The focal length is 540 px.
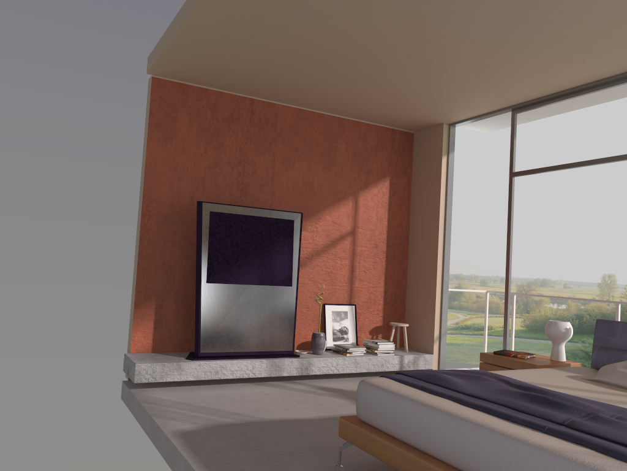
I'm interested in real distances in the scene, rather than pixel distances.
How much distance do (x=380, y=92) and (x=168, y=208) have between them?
2.57 m

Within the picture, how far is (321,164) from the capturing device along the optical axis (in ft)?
21.8

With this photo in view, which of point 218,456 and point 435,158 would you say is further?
point 435,158

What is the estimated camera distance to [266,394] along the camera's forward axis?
527 cm

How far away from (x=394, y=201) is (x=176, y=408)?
391cm

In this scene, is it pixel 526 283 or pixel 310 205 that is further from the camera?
pixel 526 283

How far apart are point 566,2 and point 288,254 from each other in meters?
3.49

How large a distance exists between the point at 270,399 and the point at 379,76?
328cm

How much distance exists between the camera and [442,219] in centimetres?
680

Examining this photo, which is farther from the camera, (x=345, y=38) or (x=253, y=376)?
(x=253, y=376)

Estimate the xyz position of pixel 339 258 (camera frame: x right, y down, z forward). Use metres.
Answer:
(0.32, 0.28, 6.74)

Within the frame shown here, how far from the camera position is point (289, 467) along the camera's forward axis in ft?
11.0

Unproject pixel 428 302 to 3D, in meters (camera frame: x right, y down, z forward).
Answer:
(1.45, 0.83, 6.82)

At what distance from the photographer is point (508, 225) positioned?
19.6 feet

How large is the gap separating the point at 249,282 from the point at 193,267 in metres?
0.66

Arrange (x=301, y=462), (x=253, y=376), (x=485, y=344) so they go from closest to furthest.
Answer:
(x=301, y=462), (x=253, y=376), (x=485, y=344)

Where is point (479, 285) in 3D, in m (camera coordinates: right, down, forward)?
(6.99, 2.10, 22.85)

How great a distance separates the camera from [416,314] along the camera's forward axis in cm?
702

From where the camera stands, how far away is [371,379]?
11.2ft

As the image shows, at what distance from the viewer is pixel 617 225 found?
2202 centimetres

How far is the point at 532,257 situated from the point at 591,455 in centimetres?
2189

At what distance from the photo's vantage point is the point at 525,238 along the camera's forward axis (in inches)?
892

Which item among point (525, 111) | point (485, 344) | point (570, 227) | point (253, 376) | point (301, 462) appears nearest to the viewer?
point (301, 462)
